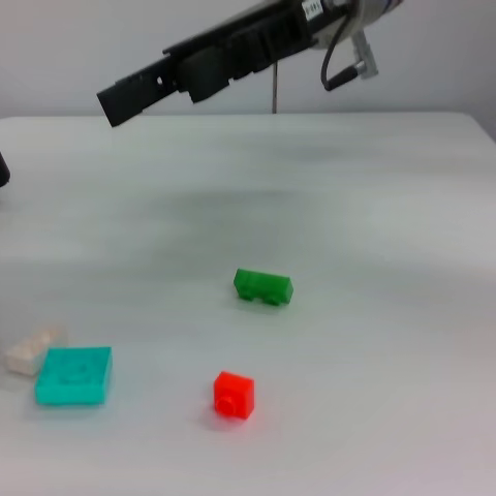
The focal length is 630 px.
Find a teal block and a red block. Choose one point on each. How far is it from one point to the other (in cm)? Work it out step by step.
Teal block: pixel (74, 377), depth ≈ 29.5 cm
Red block: pixel (233, 390), depth ≈ 27.4 cm
Difference in the image plane ≈ 7.1 cm
Depth difference = 29.5 - 27.4 = 2.1 cm
Straight-line distance = sqrt(difference in the image plane^2 + depth difference^2) = sqrt(7.1^2 + 2.1^2) = 7.4 cm
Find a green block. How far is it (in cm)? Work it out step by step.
Location: (274, 289)
Edge pixels: (233, 282), (292, 293)
Span in the image = sqrt((292 - 233)^2 + (293 - 282)^2) = 60 px
True span ≈ 3.4 cm
Distance = focal length * true span / span in the image = 630 * 3.4 / 60 = 35.7 cm
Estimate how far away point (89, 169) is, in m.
0.628
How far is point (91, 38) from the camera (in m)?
0.827
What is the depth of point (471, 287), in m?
0.369
